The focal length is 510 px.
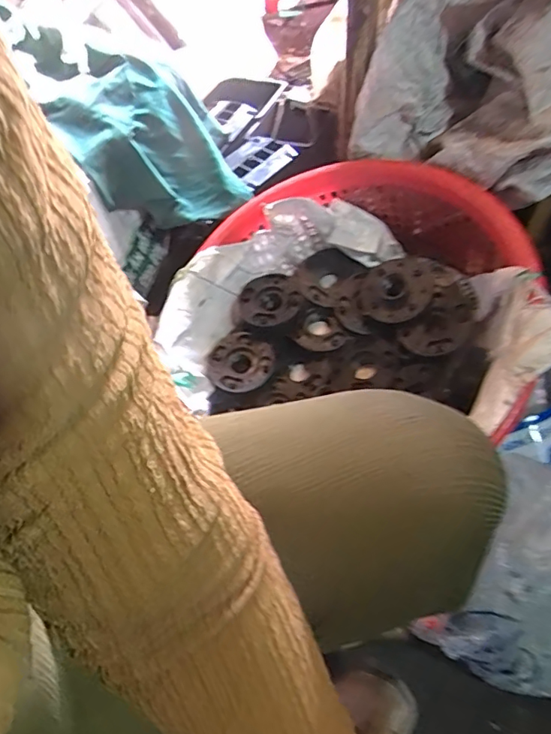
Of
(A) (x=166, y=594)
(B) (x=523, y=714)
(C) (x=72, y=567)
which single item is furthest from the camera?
(B) (x=523, y=714)

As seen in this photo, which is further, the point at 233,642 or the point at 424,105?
the point at 424,105

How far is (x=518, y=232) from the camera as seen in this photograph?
1.926ft

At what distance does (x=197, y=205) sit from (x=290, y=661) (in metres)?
0.660

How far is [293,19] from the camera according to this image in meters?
1.315

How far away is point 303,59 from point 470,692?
1.290 m

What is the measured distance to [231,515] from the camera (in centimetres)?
23.3

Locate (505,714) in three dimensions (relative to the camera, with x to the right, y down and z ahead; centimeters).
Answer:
(26.3, 39.7, 58.8)

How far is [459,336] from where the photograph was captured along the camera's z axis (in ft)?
2.214

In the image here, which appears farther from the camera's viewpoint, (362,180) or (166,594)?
(362,180)

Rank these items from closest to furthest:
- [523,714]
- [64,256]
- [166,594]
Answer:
[64,256] → [166,594] → [523,714]

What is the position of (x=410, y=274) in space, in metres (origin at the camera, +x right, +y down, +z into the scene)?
(0.191, -0.131, 0.727)

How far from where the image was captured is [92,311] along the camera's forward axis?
6.38 inches

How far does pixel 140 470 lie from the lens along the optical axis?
7.26 inches

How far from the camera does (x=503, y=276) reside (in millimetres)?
582

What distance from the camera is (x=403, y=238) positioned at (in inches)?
29.74

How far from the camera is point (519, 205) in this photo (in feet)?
2.046

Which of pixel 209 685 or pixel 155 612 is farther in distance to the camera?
pixel 209 685

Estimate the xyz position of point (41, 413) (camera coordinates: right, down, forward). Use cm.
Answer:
(-6.9, 1.4, 15.3)

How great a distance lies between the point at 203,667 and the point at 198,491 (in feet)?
0.284

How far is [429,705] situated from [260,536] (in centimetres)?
51.8

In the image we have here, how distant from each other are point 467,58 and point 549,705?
784mm

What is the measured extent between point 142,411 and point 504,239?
0.545m
